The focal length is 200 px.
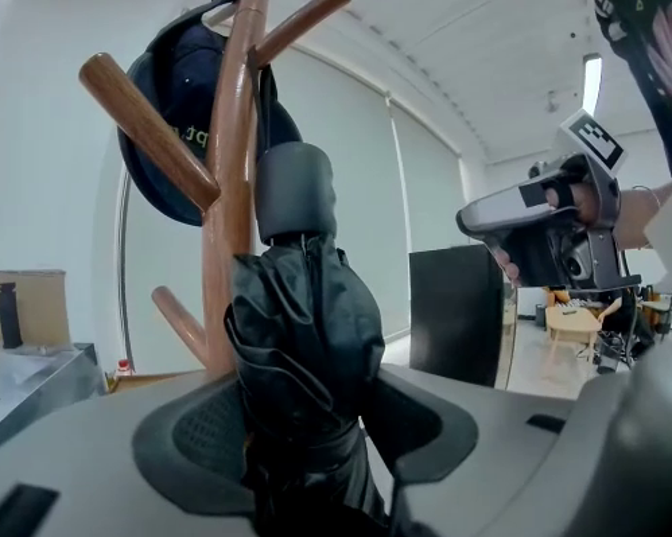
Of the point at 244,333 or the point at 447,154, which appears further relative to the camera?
the point at 447,154

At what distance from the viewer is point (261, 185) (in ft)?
0.32

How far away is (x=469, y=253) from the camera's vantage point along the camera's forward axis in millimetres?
756

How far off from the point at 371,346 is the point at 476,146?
4311 millimetres

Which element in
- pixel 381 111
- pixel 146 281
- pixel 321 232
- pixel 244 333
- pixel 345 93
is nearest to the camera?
pixel 244 333

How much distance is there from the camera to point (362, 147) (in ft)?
4.62

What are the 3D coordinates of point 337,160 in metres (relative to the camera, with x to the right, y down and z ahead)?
(0.021, -0.703, 1.244)

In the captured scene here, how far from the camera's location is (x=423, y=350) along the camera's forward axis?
3.052ft

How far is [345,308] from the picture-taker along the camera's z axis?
0.09 m

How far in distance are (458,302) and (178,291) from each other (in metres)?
1.17

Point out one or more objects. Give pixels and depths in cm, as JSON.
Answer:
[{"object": "umbrella", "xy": [300, 327], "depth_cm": 8.3}, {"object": "stand", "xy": [232, 167], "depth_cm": 10.9}, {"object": "cap", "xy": [181, 127], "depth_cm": 13.0}]

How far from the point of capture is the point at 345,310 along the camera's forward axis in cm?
9.3

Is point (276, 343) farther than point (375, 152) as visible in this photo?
No

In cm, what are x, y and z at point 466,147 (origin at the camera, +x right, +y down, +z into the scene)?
(218.7, -195.4, 282.3)

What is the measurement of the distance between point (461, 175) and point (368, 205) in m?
2.54

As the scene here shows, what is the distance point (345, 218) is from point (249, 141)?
118.0 cm

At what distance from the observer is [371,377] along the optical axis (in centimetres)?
9.3

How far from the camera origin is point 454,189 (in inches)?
102.21
